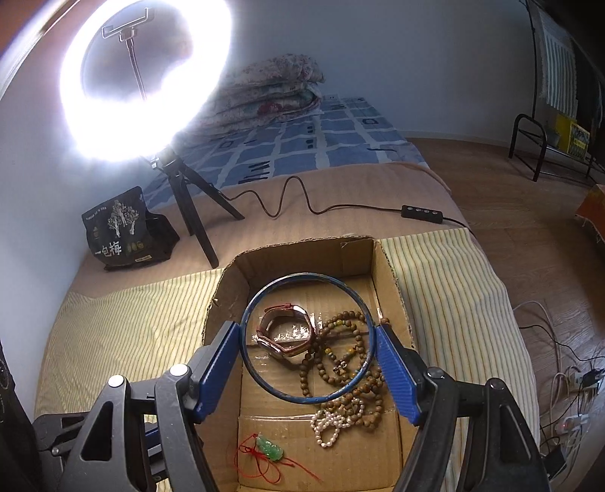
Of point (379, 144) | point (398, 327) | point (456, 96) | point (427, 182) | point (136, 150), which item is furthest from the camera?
point (456, 96)

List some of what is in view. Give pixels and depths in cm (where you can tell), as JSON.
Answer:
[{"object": "bangle", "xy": [307, 338]}, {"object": "box", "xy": [302, 253], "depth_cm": 25.8}]

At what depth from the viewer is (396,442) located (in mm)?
149

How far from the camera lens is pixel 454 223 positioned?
1.042ft

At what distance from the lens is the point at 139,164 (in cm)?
74.7

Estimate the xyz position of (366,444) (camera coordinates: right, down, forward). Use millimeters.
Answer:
(55, 162, 155)

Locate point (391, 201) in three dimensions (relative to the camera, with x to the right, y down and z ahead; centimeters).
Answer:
(15.2, -10.6, 37.7)

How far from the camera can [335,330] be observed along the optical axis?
236 millimetres

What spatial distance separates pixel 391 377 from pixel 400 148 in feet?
2.037

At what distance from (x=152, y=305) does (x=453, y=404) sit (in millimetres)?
397

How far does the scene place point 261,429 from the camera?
0.181 m

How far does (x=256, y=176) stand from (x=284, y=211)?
221 millimetres

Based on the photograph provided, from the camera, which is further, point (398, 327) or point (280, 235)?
point (280, 235)

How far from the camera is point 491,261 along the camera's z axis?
622 mm

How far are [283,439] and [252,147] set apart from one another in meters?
0.824

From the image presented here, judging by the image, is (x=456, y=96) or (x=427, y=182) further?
(x=456, y=96)

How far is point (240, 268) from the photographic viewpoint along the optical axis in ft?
0.872

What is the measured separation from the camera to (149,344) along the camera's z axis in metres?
0.273
